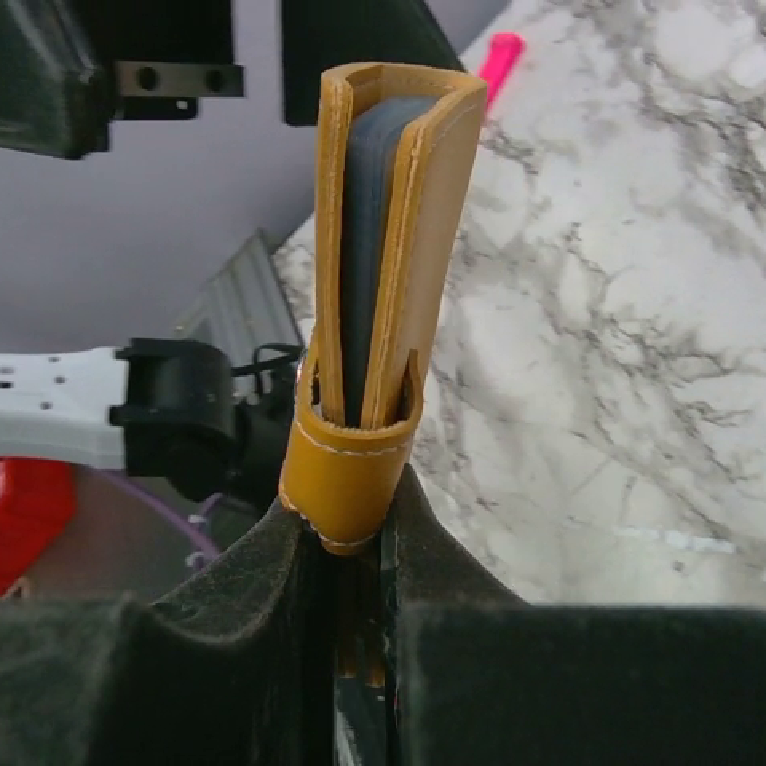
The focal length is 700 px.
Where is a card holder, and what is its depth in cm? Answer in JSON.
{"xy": [401, 112], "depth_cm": 8.6}
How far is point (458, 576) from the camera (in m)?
0.084
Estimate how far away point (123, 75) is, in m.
0.179
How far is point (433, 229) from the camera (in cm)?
9.1
